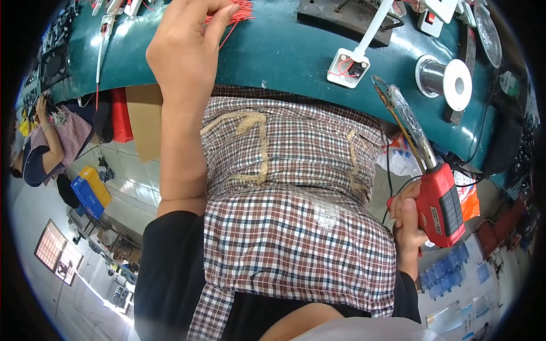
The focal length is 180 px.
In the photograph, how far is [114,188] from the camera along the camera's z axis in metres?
1.70

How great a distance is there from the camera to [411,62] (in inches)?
5.97

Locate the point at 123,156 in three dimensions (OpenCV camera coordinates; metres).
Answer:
(-1.623, -0.134, 1.302)

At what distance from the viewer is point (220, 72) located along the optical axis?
193mm

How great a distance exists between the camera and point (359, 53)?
0.13 metres

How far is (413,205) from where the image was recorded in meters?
0.15

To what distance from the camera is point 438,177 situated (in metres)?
0.10

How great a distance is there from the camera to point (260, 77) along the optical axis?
0.642 ft

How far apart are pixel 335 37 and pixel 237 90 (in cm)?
19.6

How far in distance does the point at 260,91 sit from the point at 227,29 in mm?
134

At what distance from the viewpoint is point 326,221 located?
162 millimetres

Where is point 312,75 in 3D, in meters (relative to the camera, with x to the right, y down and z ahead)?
(0.043, -0.114, 0.189)

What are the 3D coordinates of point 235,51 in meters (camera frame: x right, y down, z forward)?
(-0.051, -0.145, 0.176)

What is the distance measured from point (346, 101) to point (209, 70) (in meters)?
0.17

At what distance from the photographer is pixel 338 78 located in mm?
177
